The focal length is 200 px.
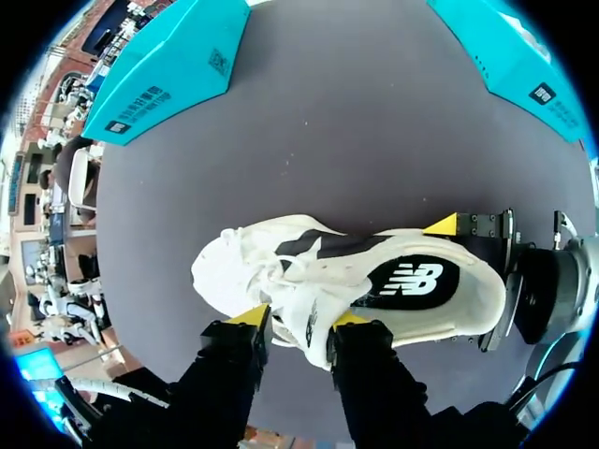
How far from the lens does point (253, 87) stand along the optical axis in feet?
0.740

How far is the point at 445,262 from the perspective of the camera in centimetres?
14.2

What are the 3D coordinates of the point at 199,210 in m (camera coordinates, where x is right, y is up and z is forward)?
(-0.138, 0.027, 0.254)

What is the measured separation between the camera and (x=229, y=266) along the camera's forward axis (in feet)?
0.541

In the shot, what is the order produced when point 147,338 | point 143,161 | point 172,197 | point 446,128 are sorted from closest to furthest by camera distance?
point 446,128 < point 172,197 < point 143,161 < point 147,338

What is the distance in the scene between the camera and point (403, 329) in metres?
0.125

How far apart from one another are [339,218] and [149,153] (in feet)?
1.234

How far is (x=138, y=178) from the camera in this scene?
30.3 centimetres

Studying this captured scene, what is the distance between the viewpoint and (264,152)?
22.4 centimetres

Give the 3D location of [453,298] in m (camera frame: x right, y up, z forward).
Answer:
(0.147, -0.066, 0.135)

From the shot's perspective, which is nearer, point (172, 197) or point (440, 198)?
point (440, 198)

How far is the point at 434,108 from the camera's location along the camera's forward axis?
0.165 metres

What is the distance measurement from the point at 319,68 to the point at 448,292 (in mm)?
303

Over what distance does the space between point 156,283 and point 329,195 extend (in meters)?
0.342

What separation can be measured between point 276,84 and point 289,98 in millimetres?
36

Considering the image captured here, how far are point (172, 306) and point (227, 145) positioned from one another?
28.7 centimetres

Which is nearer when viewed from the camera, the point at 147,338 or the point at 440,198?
the point at 440,198

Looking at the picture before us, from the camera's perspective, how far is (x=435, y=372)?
172 millimetres

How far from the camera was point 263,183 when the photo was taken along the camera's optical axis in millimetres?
226

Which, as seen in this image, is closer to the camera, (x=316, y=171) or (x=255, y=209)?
(x=316, y=171)

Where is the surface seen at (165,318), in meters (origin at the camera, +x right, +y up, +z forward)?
(-0.260, -0.175, 0.295)

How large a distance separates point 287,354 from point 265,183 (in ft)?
0.734

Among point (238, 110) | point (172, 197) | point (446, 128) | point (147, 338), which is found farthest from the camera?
point (147, 338)
